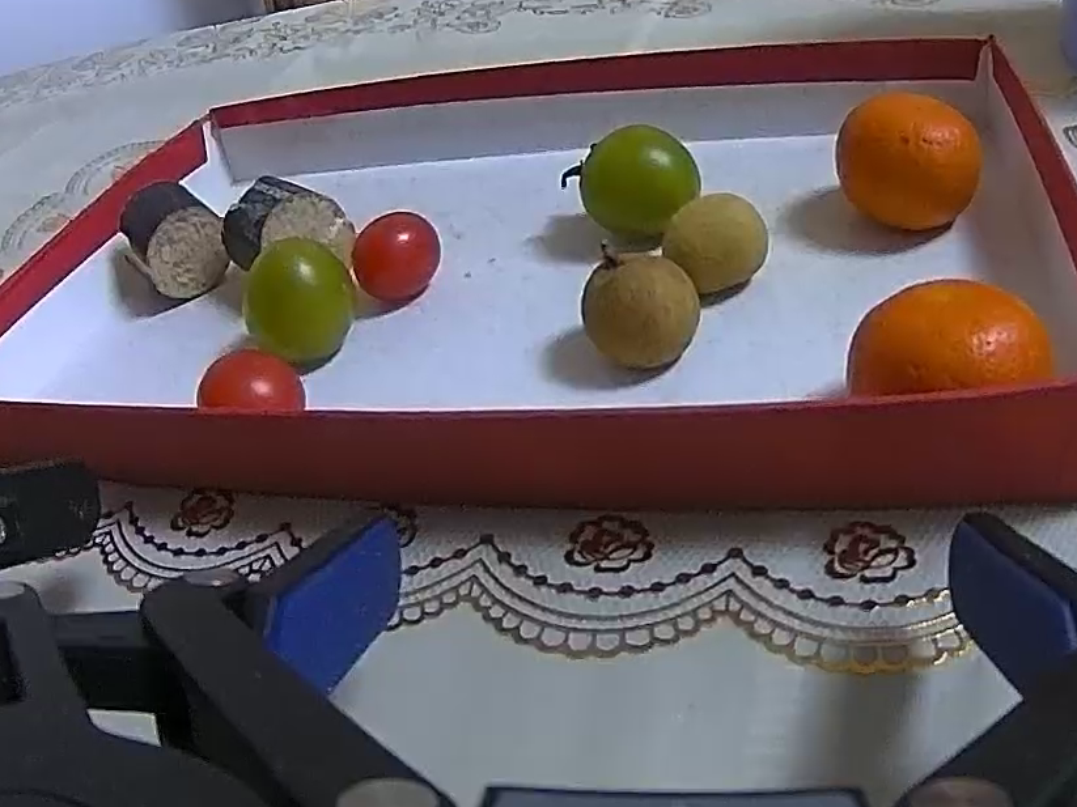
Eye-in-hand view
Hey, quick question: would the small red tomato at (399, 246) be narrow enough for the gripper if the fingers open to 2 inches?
yes

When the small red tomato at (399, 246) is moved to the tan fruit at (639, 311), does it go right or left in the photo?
right

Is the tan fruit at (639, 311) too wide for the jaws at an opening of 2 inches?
no

